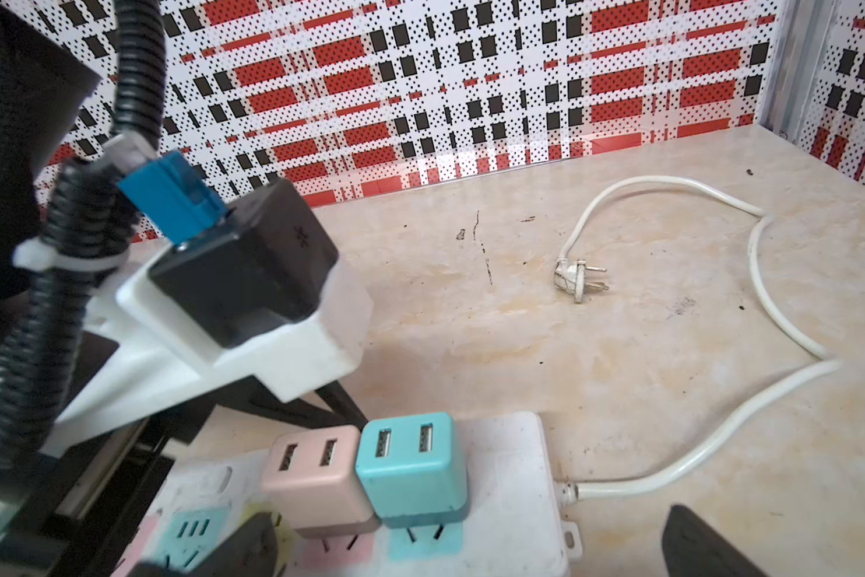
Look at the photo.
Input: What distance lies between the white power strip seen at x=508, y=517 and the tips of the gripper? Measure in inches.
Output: Something like 3.6 inches.
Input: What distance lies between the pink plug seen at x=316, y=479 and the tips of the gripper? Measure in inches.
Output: Something like 3.4 inches.
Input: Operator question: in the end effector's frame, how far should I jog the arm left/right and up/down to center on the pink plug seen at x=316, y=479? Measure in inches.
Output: To center the pink plug seen at x=316, y=479 on the tool axis, the gripper moves 2.3 inches to the left and 1.6 inches down.
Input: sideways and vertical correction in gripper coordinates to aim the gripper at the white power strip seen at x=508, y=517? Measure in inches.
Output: The gripper should go 0.8 inches to the right and 2.7 inches down.
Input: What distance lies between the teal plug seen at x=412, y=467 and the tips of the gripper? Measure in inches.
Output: Something like 2.5 inches.
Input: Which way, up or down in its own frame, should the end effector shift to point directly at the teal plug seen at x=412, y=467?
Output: To aim directly at the teal plug seen at x=412, y=467, the end effector must shift, in its own frame, down.
